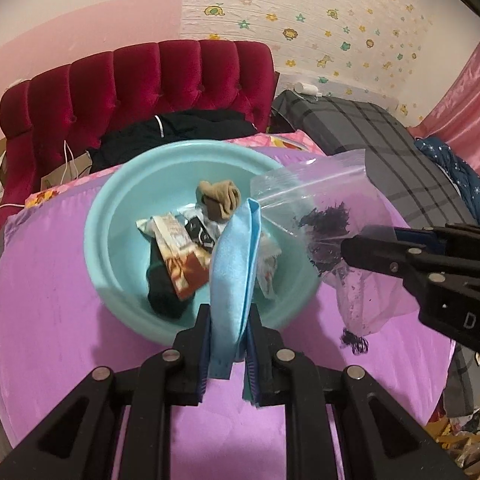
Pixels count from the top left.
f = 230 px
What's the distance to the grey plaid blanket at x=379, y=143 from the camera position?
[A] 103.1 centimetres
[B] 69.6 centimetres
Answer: [A] 103.1 centimetres
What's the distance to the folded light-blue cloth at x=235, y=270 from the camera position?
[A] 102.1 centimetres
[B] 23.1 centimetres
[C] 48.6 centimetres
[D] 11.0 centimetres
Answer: [D] 11.0 centimetres
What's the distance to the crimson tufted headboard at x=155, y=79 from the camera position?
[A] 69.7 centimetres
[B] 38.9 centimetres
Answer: [A] 69.7 centimetres
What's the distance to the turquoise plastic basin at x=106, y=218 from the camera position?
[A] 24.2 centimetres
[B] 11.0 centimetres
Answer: [A] 24.2 centimetres
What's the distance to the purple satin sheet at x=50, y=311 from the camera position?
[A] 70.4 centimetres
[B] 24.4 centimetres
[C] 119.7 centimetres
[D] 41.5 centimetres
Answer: [B] 24.4 centimetres
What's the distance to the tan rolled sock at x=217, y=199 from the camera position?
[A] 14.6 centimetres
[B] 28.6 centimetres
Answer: [B] 28.6 centimetres
